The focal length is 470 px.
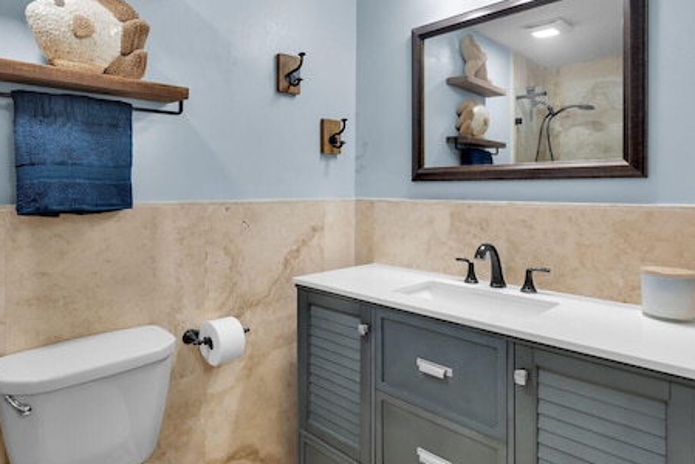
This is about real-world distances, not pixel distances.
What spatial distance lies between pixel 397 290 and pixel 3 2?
153 cm

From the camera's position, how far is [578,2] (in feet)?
5.28

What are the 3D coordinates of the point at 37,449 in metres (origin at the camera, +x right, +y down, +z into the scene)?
(-0.79, 0.55, 1.18)

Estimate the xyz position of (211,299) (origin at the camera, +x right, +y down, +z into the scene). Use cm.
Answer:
(-52, 25, 176)

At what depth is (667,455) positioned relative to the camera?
1.10m

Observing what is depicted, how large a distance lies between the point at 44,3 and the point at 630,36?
173cm

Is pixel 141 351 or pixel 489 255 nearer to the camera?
pixel 141 351

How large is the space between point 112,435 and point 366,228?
1.36 meters

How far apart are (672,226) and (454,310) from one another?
68 cm

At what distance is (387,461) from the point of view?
163 centimetres

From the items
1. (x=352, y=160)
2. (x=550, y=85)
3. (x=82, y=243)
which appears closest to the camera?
(x=82, y=243)

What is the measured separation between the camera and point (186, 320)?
1.69 meters

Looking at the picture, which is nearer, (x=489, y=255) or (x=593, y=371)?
(x=593, y=371)

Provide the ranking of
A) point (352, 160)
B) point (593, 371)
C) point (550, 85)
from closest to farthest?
point (593, 371), point (550, 85), point (352, 160)

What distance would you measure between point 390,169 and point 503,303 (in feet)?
2.57

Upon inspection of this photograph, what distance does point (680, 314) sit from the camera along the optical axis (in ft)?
4.53

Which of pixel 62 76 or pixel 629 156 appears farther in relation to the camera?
pixel 629 156

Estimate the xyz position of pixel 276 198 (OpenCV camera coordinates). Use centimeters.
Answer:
(-30, -14, 196)

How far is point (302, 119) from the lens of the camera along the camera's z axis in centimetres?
204

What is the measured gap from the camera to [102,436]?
1293mm

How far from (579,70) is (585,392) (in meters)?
1.02

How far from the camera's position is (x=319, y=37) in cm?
209

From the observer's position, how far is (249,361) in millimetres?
1923
